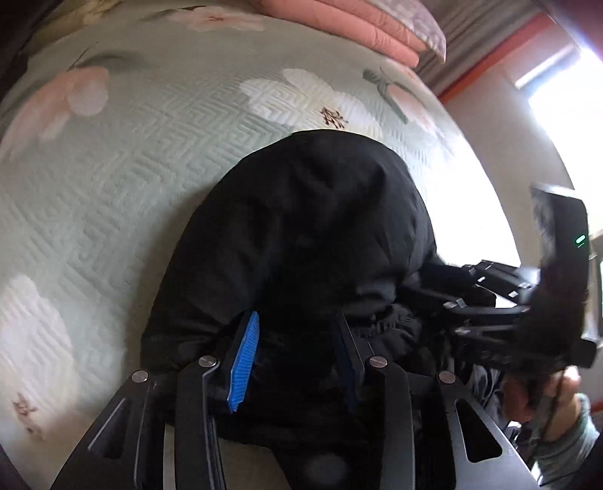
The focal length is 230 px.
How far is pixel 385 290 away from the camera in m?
0.125

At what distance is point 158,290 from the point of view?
0.111 m

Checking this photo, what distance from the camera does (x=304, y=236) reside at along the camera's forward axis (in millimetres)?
119

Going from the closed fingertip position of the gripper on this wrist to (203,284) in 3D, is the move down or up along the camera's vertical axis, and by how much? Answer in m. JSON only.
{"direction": "up", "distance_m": 0.022}

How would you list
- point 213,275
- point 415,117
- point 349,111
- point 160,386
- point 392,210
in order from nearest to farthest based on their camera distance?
point 160,386 < point 213,275 < point 392,210 < point 349,111 < point 415,117

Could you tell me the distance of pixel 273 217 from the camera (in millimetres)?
113

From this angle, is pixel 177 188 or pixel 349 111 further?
pixel 349 111

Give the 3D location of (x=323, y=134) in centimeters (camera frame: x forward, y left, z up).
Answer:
(13.0, -1.6, 7.6)

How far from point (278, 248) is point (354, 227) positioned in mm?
41

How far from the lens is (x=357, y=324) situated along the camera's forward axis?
4.80 inches

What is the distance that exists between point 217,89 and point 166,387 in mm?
239

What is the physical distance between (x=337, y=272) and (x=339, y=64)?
1.360 ft

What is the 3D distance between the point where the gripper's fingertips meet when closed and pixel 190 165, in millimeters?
123

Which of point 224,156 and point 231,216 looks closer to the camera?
point 231,216

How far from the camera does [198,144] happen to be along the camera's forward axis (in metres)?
0.148

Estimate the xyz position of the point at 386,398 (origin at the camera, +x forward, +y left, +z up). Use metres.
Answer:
(0.055, -0.026, -0.041)

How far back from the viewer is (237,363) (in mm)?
77

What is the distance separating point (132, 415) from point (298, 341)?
0.089 metres

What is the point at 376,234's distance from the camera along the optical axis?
0.393ft

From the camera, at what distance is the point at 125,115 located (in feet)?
0.419

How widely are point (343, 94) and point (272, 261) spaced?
0.925 feet

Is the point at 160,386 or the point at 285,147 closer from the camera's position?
the point at 160,386

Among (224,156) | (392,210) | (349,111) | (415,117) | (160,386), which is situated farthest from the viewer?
(415,117)

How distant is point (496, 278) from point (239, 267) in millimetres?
196

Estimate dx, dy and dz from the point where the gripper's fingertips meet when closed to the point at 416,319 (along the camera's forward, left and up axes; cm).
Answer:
(0.5, -7.8, -0.6)

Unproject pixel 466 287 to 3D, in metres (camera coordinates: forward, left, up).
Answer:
(0.149, -0.133, -0.024)

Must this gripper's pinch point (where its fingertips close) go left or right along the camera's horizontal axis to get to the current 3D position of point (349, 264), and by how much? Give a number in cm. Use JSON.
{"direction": "right", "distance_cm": 2.6}
